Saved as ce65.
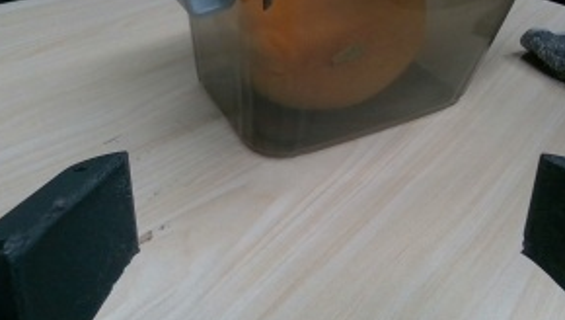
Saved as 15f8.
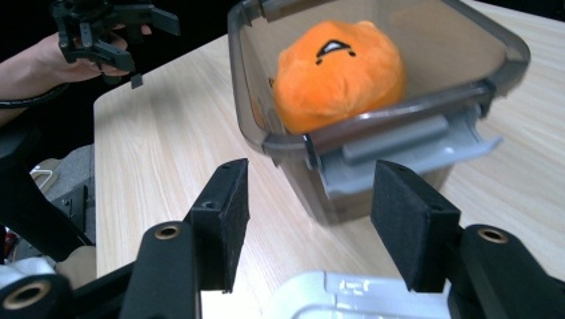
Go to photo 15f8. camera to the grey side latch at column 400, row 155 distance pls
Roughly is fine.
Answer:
16 cm
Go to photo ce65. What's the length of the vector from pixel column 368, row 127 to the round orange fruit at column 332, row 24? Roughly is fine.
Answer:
10 cm
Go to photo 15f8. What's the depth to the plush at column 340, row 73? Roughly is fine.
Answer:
22 cm
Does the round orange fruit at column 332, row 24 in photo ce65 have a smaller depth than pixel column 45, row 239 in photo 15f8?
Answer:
Yes
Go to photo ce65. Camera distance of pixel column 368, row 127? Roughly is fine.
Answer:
29 cm
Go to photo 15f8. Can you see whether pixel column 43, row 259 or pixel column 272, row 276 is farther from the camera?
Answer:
Pixel column 43, row 259
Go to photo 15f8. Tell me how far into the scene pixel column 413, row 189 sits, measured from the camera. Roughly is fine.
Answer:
8 cm
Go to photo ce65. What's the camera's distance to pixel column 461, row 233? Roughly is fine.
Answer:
24 cm
